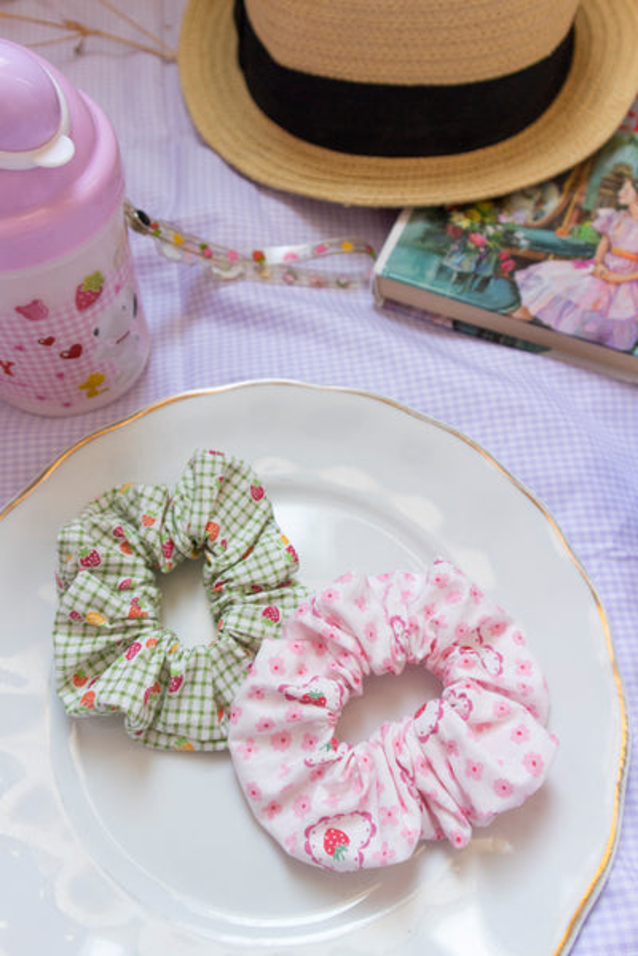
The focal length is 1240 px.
From this vantage point, how far off is the pink floral scrunchie at (407, 752)? Tell me briefly. -> Depth: 16.7 in.
From pixel (35, 293), how far is the green plaid scrunchie at (129, 599)? Tell me briefly. -> That's roughly 4.5 in.
What's the distance from my viewpoint to pixel (216, 789)? Tell me briefly. -> Estimated at 17.3 in.
Given 24 in, is the green plaid scrunchie at (129, 599) nearer the camera than that? (Y/N) -> Y
What depth would a depth sensor at the camera report for pixel (330, 762)? Tell me briefly. -> 16.7 in, roughly.
How far does pixel (35, 293) lie from the point of view of this shot? Tell me briefly. -> I'd say 17.3 in.
What's the camera depth reading for pixel (506, 583)? Tell me briefly. -> Looks like 18.7 in.
